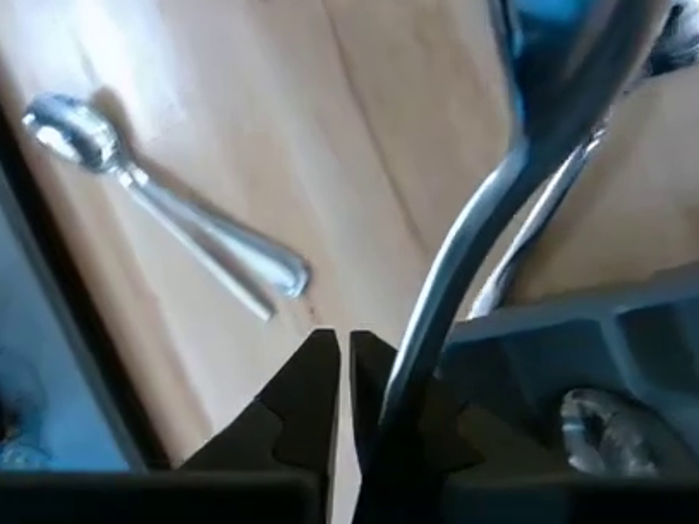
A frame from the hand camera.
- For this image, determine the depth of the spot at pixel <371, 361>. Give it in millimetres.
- Around 90 millimetres.
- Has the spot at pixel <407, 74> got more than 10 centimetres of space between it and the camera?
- yes
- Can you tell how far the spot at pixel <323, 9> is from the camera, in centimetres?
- It's roughly 21.7 centimetres from the lens.
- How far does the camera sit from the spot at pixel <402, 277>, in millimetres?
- Looks like 241 millimetres.
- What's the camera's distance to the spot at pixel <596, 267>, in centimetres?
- 20.4 centimetres or so.
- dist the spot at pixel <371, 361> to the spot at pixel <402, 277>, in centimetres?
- Approximately 15.3 centimetres.
